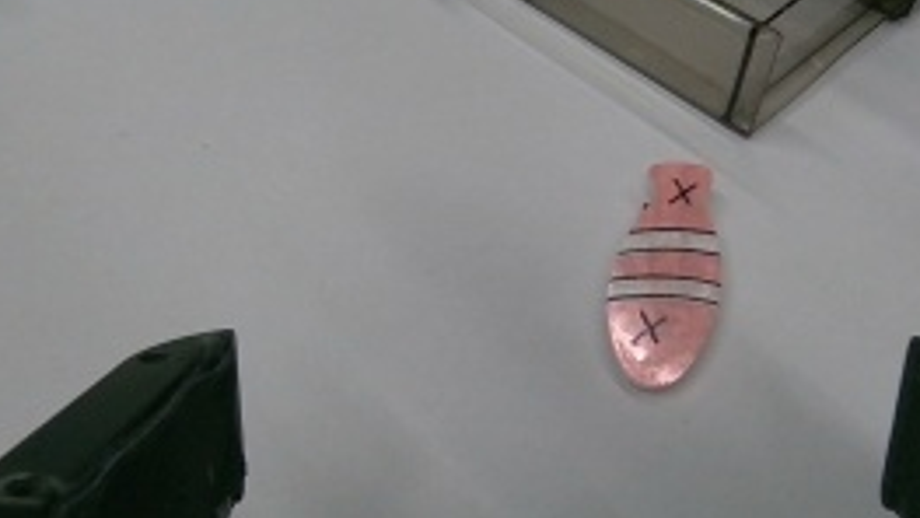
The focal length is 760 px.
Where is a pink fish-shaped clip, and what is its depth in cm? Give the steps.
Pixel: (662, 292)
Opposite edges: (613, 276), (718, 276)
Apparent size = 718 - 613 = 105 px
Physical size ≈ 2.2 cm
Depth = focal length · physical size / apparent size = 760 · 2.2 / 105 = 15.9 cm
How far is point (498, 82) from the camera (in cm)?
20.2
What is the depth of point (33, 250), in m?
0.174
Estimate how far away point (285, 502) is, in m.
0.139
